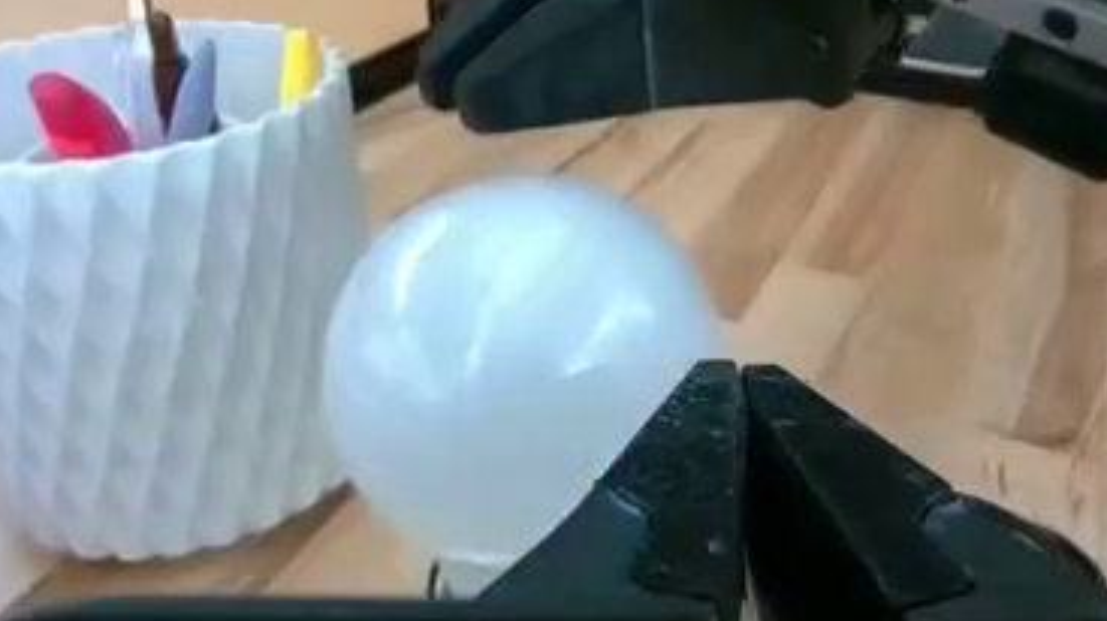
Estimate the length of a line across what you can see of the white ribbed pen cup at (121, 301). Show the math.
Physical size ≈ 15.3 cm
Endpoints: (88, 32), (153, 552)
Size in the image = sqrt((153 - 88)^2 + (552 - 32)^2) = 524 px
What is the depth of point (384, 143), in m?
0.532
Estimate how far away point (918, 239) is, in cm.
43.7
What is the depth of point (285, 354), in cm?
25.4
